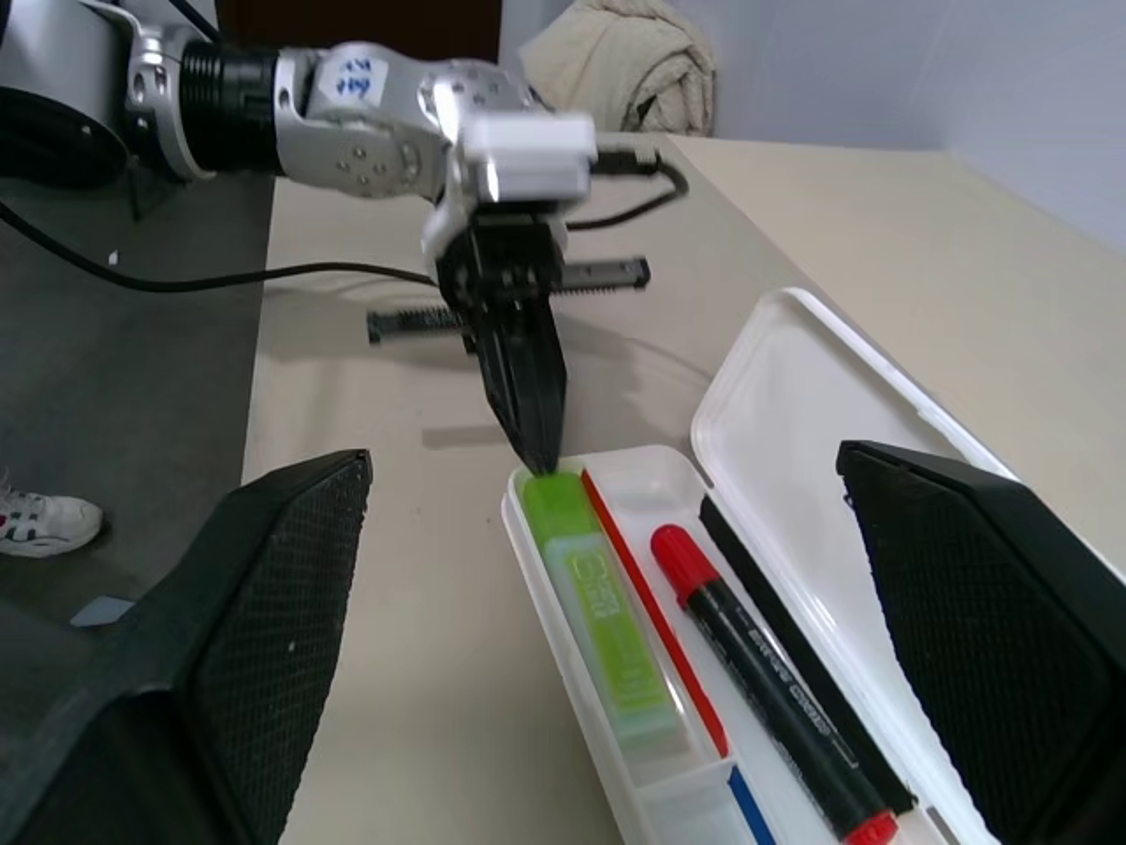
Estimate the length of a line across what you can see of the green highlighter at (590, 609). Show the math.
Physical span: about 2.5 cm
Edge pixels: (567, 619), (625, 595)
Apparent span = sqrt((625 - 567)^2 + (619 - 595)^2) = 63 px
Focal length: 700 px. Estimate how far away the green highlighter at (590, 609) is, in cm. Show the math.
Depth = focal length * physical span / apparent span = 700 * 2.5 / 63 = 27.8 cm
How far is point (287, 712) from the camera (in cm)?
7.1
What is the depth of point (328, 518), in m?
0.09
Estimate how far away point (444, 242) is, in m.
0.31
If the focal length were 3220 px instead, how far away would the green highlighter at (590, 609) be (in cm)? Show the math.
Depth = focal length * physical span / apparent span = 3220 * 2.5 / 63 = 127.8 cm
